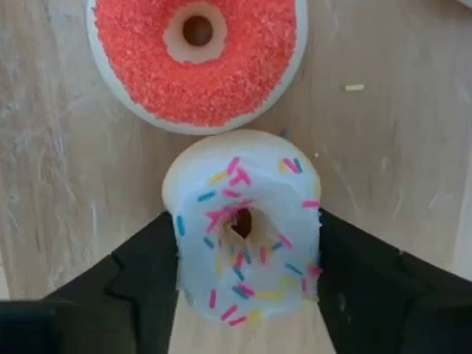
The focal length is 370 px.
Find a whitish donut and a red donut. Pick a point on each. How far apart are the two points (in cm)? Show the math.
Whitish donut: pixel (244, 227), depth ≈ 10.0 cm
Red donut: pixel (199, 32), depth ≈ 7.4 cm
Gap in the image plane ≈ 4.6 cm
Depth gap = 10.0 - 7.4 = 2.6 cm
Straight-line distance = √(gap in the image plane² + depth gap²) = √(4.6² + 2.6²) = 5.3 cm
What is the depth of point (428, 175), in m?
0.104
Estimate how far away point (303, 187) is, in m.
0.088
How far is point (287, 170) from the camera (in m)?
0.087
